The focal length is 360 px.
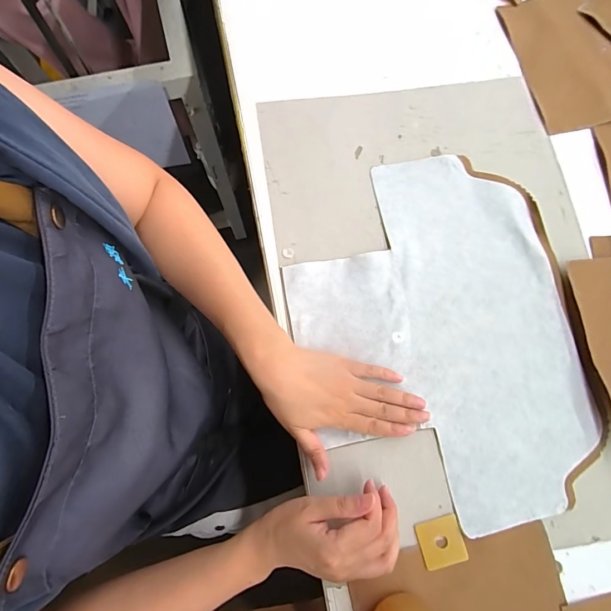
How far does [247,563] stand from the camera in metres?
0.320

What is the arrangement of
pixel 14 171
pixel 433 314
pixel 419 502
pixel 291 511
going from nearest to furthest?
pixel 14 171 < pixel 291 511 < pixel 419 502 < pixel 433 314

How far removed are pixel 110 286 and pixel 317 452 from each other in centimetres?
23.4

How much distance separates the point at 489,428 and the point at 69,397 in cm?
38.4

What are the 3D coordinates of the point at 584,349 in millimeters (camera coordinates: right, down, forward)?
(312, 51, 403)

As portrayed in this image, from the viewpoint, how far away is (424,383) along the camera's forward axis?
0.387m

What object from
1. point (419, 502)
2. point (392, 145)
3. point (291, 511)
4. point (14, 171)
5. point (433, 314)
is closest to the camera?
point (14, 171)

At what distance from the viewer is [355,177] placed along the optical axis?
455mm

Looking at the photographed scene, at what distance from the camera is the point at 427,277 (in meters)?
0.421

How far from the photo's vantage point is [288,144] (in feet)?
1.501

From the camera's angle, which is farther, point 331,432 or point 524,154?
point 524,154

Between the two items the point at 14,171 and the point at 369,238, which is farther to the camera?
the point at 369,238

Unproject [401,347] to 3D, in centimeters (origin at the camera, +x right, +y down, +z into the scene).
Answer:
(10.7, 4.8, 39.8)

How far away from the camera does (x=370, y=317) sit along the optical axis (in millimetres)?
407

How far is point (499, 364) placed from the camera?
0.398m

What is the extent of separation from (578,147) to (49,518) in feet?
2.122

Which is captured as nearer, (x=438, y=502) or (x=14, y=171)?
(x=14, y=171)

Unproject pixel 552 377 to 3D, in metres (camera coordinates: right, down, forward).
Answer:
(0.271, 0.081, 0.394)

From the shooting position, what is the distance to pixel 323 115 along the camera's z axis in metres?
0.471

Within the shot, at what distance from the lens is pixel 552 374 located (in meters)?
0.395

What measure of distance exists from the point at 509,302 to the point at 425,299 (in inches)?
3.81

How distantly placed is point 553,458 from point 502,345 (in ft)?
0.416

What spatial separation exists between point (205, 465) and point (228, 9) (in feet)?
2.011
